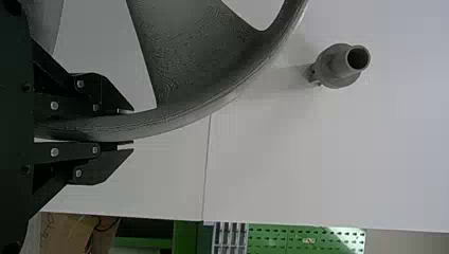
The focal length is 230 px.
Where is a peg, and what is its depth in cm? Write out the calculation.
Position in the image: (341, 66)
Endpoints: (322, 51), (356, 80)
Size in pixels = √((356 − 322)² + (80 − 51)²) = 45 px
Actual size ≈ 7.0 cm
Distance = focal length × actual size ÷ size in pixels = 230 × 7.0 ÷ 45 = 35.8 cm
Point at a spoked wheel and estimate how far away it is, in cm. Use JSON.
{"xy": [185, 58], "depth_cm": 14.7}
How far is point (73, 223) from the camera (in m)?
0.708
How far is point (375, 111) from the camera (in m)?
0.445
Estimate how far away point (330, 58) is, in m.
0.351
